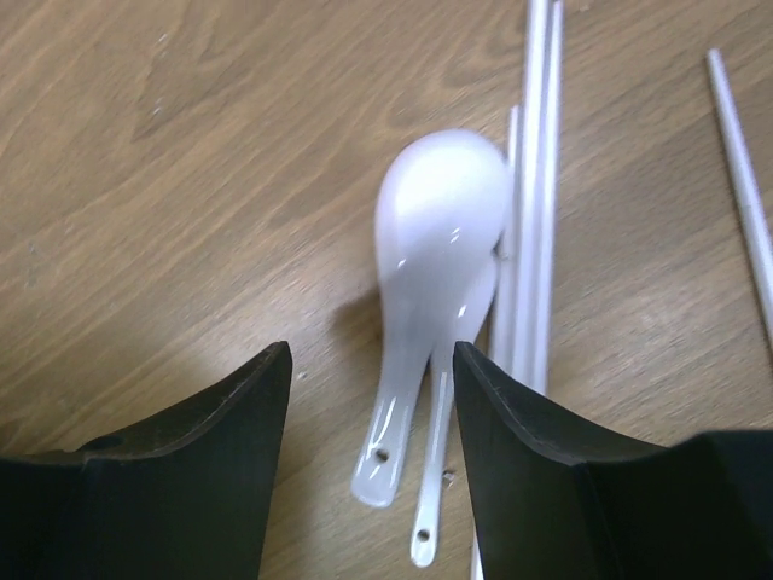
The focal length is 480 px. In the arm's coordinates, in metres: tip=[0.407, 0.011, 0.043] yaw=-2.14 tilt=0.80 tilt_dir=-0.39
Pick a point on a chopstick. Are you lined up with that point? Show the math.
Chopstick: at (742, 172)
Spot straight below the gripper: (385, 339)
Offset right in the image ~ 0.115 m
Offset up in the image ~ 0.056 m
Image right, in the arm's axes = (cos(yaw), sin(yaw)) = (cos(-2.14), sin(-2.14)) = (-0.539, -0.842)
Image up, in the arm's axes = (-sin(yaw), cos(yaw)) = (0.842, -0.539)
Move = offset right * image right + offset up * image up = 0.115 * (-0.539, -0.842) + 0.056 * (0.842, -0.539) = (-0.015, -0.127) m
New position = tip + move = (0.407, 0.011) + (-0.015, -0.127) = (0.392, -0.116) m
Distance to move = sqrt((-0.015)**2 + (-0.127)**2) = 0.128 m
Lined up (within 0.02 m)? 0.128 >= 0.02, so no
